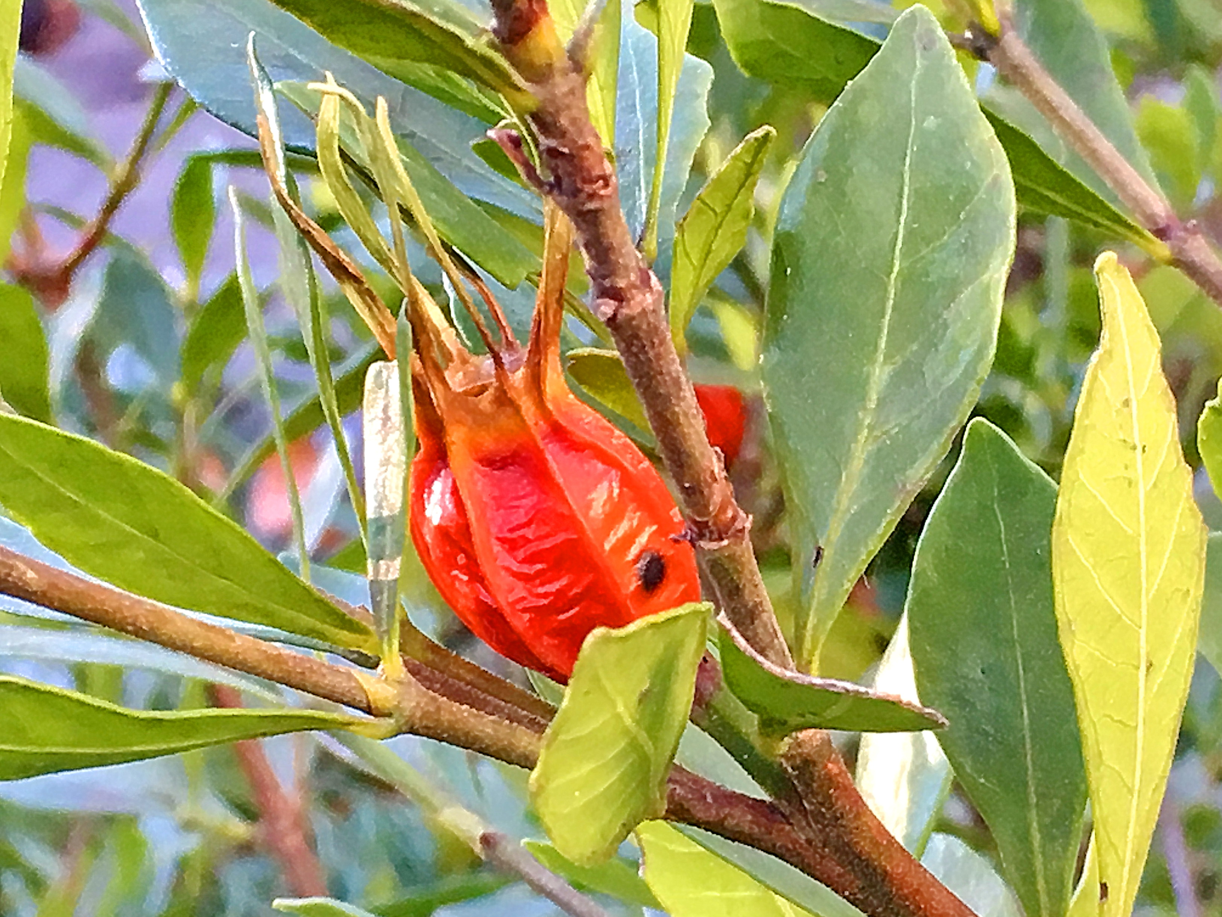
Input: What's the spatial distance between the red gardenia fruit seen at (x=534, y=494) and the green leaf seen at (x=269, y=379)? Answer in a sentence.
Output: The Euclidean distance from the red gardenia fruit seen at (x=534, y=494) to the green leaf seen at (x=269, y=379) measures 2.6cm.
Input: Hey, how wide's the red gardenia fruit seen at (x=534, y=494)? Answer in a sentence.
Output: The width of the red gardenia fruit seen at (x=534, y=494) is 1.4cm.
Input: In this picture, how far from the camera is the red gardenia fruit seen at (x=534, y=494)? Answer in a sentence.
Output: From the lens, the red gardenia fruit seen at (x=534, y=494) is about 10.6cm away.
